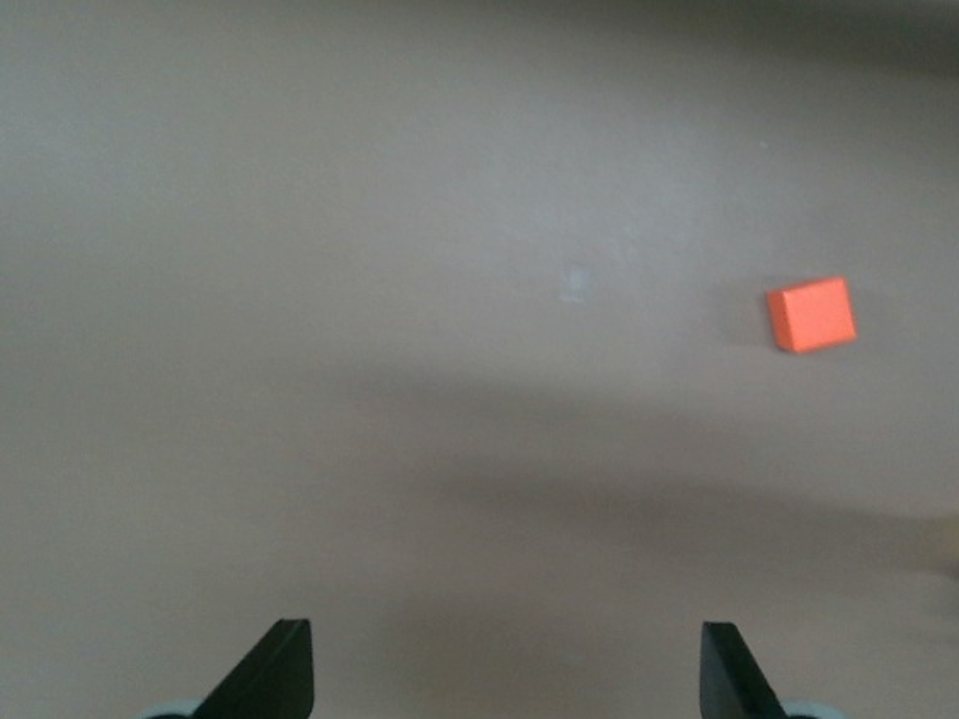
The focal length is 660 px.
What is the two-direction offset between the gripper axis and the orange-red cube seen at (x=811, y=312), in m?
Shift 0.214 m right and 0.089 m up.
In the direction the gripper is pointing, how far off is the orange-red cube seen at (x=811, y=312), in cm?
Roughly 36.0 cm ahead of the tips.
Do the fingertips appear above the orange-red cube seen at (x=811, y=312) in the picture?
No.
